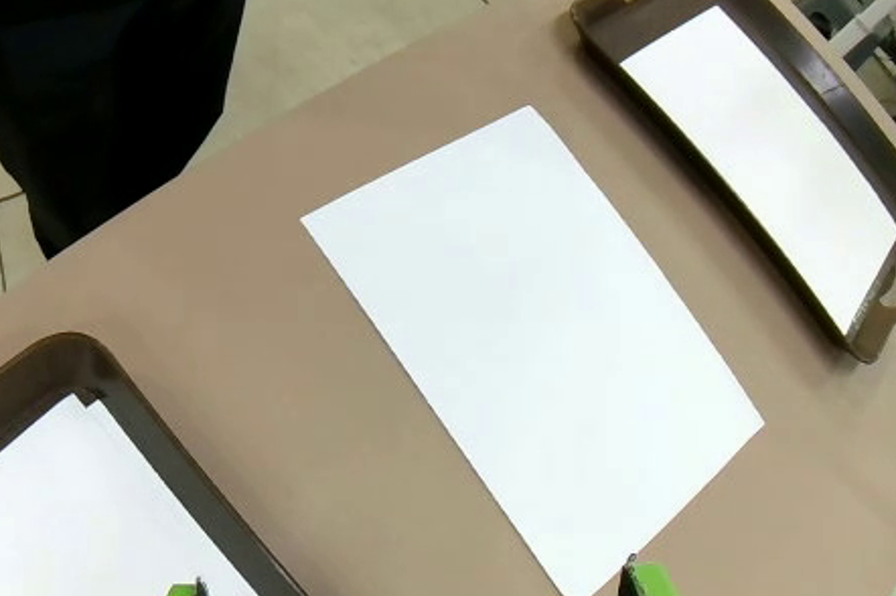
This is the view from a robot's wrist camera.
> What's the physical length of the white paper sheet located at [507, 284]? Use millimetres.
292 mm.
